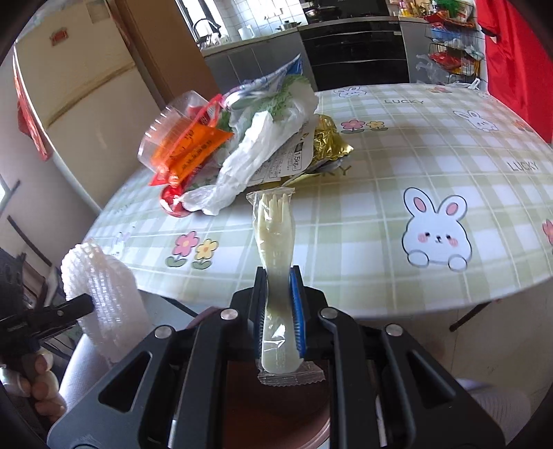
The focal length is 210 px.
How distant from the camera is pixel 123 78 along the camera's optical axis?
537mm

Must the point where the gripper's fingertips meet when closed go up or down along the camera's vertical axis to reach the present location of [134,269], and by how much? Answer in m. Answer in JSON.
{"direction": "down", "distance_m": 0.034}

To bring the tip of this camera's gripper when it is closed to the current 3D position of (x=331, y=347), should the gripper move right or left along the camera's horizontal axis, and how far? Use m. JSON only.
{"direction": "right", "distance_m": 0.018}

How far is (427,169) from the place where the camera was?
0.20m

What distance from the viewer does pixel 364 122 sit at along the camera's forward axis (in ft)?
1.03

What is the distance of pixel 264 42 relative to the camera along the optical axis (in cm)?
143.2

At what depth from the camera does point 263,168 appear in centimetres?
22.6

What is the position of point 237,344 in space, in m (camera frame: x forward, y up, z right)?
(0.067, -0.045, -0.014)

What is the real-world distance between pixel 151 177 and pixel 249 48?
1471 mm

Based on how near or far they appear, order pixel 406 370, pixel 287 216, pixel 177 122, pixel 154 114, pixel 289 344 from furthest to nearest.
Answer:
pixel 154 114
pixel 177 122
pixel 287 216
pixel 289 344
pixel 406 370

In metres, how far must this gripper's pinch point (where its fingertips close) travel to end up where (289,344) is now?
0.04

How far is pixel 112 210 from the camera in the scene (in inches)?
18.38

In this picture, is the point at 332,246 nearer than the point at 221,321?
No

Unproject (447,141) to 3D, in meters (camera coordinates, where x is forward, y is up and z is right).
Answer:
(0.221, 0.117, 0.250)

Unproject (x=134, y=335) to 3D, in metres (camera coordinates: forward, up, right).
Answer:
(0.130, -0.096, -0.120)

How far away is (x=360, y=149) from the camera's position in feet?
0.87

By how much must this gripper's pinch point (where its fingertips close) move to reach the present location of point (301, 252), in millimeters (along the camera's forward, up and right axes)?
(60, 9, 21)

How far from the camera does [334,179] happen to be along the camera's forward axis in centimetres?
24.1

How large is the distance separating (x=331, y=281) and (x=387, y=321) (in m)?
0.06

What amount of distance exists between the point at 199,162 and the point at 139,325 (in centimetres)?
16.3

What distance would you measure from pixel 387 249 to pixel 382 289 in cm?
3.7

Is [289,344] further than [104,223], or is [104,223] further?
[104,223]

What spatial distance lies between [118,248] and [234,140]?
0.31m

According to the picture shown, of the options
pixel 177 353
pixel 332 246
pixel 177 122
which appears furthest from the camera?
pixel 177 122

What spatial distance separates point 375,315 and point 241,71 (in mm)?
1639

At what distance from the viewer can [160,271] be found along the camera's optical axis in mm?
233
